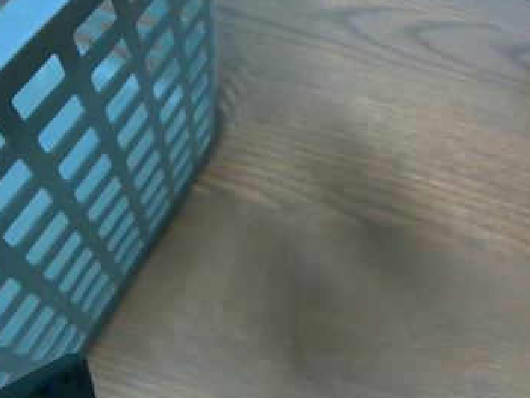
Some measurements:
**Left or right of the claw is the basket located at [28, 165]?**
left

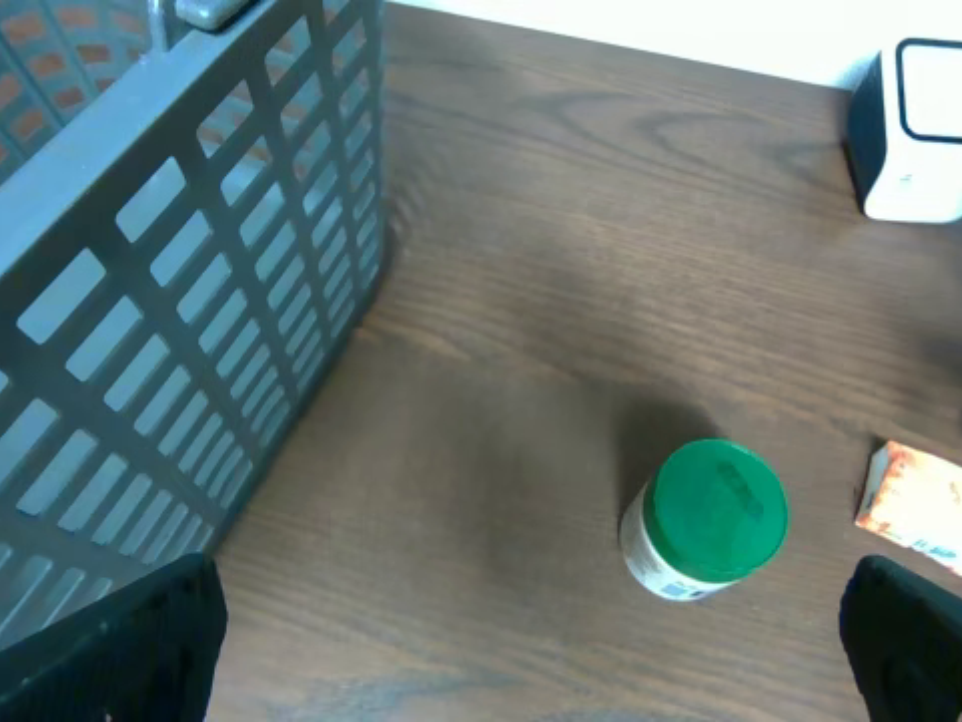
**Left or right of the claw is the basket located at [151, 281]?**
left

